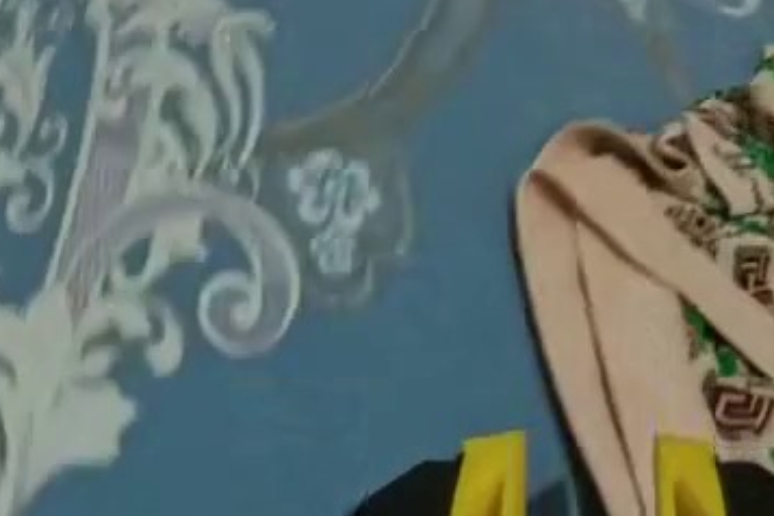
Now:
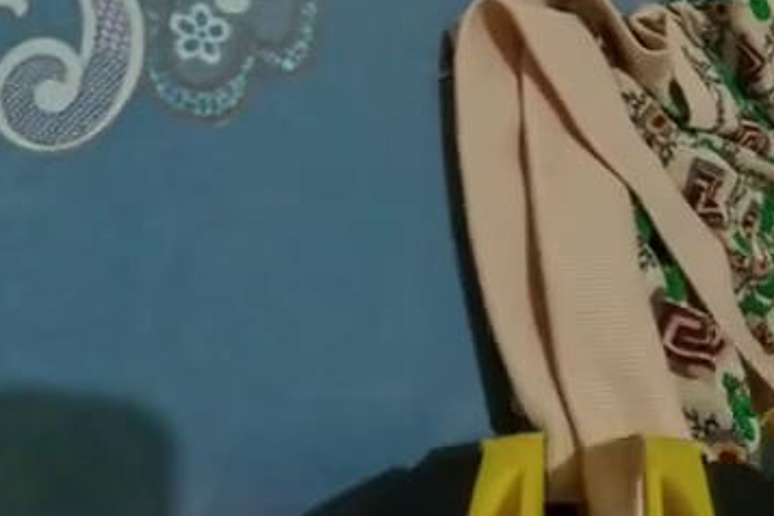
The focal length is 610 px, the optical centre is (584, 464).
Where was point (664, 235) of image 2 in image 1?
[716, 323]
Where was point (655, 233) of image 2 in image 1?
[707, 323]
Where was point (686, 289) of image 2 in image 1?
[743, 364]
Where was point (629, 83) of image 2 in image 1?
[667, 198]
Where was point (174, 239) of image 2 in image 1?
[347, 398]
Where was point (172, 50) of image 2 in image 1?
[317, 267]
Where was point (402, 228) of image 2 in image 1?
[505, 361]
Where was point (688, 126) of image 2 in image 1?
[730, 216]
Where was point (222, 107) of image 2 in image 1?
[361, 299]
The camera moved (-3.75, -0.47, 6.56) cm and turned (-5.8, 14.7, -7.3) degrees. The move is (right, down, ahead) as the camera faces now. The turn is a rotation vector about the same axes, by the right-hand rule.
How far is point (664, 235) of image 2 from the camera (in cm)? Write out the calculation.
Same point in image 1: (716, 323)
Lens distortion: too large to triangulate
Estimated depth ~ 28.1 cm
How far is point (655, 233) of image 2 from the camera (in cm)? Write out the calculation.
Same point in image 1: (707, 323)
Lens distortion: too large to triangulate
Estimated depth ~ 27.9 cm
